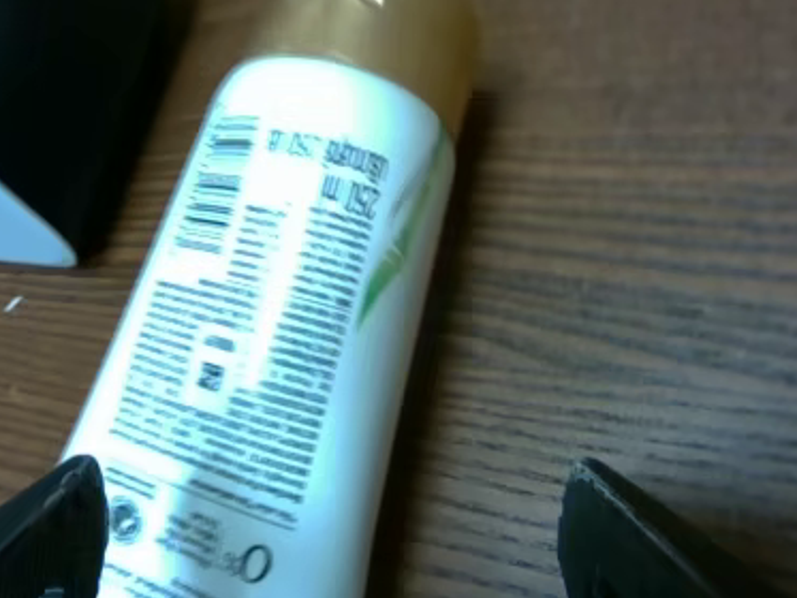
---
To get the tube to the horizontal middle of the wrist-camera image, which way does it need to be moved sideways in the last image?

Right

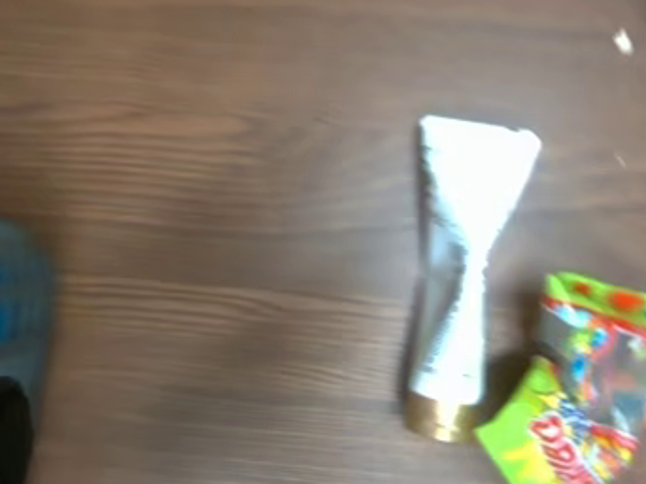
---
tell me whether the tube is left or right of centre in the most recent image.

Right

